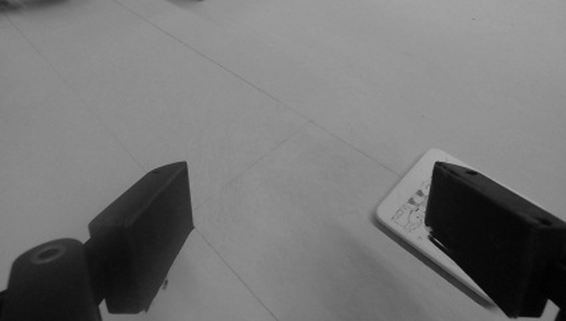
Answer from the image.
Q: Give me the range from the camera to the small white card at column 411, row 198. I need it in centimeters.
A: 13.9
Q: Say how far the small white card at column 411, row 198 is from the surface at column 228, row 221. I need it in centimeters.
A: 8.9
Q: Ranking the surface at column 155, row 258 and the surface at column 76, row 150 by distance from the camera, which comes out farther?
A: surface at column 76, row 150
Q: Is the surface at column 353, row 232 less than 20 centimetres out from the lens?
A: Yes
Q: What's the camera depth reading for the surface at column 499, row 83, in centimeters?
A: 20.1
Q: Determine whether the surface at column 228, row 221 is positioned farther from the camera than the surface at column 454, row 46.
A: No
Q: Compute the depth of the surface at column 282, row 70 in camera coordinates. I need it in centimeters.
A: 21.8
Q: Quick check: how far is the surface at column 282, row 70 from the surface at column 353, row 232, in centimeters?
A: 13.5
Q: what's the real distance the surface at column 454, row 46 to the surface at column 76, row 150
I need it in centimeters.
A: 28.2
